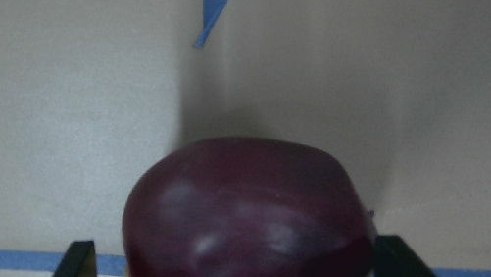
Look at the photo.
What tool-frame translation puts the tip on the maroon apple? Measure in centimetres. Round it. Say it as you would aloud. right zero centimetres / up two centimetres / back two centimetres
